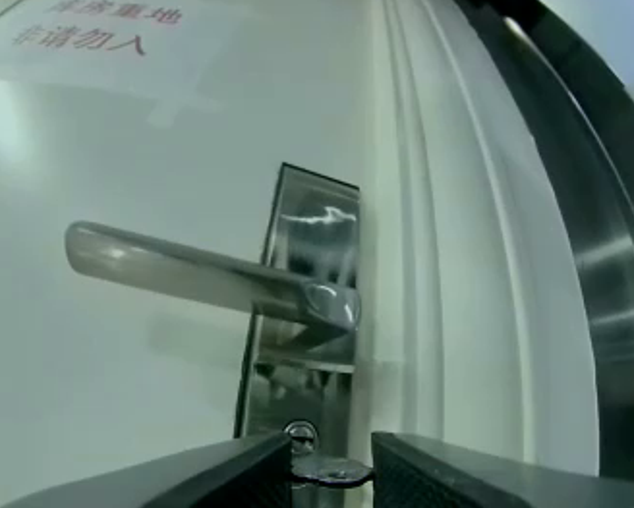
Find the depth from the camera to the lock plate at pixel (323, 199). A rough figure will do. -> 22 centimetres
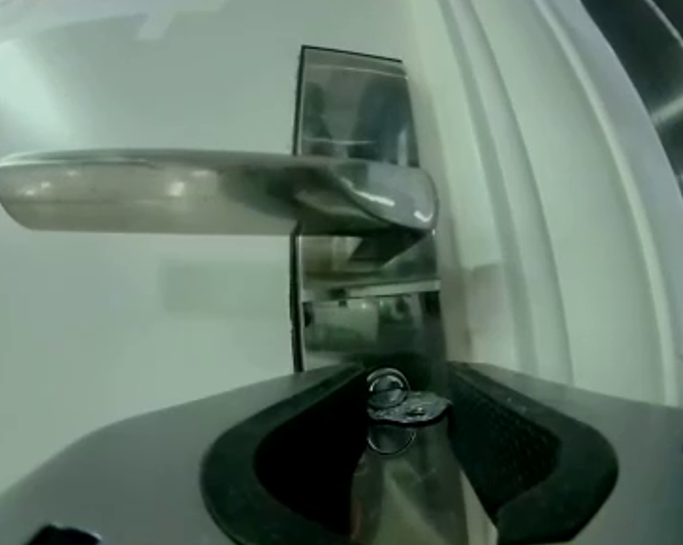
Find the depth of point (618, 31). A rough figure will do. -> 18 centimetres
